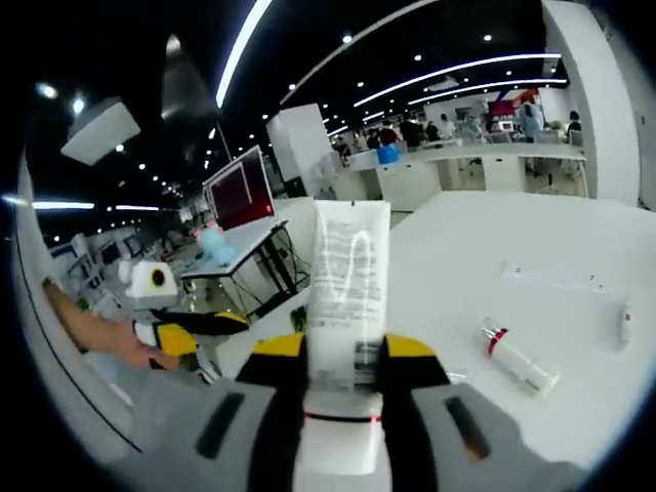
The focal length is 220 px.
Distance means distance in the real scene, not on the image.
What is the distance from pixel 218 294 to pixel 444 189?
3.542 m

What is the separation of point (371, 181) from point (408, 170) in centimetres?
136.5

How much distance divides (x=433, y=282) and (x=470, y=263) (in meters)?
0.111

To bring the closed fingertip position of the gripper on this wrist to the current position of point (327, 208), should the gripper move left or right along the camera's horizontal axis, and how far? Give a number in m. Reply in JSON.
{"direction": "left", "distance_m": 0.019}

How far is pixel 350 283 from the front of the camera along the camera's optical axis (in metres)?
0.107

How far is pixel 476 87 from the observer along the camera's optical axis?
362.8 cm

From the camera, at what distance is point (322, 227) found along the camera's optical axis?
11.4cm

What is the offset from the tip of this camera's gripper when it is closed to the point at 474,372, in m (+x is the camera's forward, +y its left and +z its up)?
(0.094, -0.178, -0.136)

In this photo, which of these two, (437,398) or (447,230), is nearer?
(437,398)

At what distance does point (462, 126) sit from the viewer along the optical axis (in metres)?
3.838

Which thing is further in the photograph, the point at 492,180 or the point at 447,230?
the point at 492,180

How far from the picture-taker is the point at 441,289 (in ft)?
1.358

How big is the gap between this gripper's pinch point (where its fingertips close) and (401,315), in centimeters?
29.7

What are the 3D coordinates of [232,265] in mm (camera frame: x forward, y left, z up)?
(453, 257, -61)

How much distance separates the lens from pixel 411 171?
2602 millimetres

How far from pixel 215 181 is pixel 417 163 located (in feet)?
7.943

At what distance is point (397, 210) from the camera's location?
3109mm

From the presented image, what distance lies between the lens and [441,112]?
14.791 ft

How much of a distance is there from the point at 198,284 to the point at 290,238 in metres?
1.997

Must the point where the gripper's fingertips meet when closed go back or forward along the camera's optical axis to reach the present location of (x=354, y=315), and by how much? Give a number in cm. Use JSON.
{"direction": "back", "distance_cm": 2.5}

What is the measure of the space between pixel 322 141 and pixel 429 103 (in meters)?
3.150

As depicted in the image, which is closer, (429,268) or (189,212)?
(429,268)

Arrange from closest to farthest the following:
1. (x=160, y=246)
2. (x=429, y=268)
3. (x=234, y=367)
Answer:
(x=234, y=367) → (x=429, y=268) → (x=160, y=246)

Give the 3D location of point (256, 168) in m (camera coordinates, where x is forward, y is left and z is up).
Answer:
(0.591, 0.260, 0.216)

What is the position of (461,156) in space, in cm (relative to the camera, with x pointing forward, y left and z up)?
(200.1, -132.9, 93.1)

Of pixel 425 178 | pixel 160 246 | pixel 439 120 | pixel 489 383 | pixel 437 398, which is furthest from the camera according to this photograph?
pixel 439 120

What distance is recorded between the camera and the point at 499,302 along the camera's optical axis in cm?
31.0
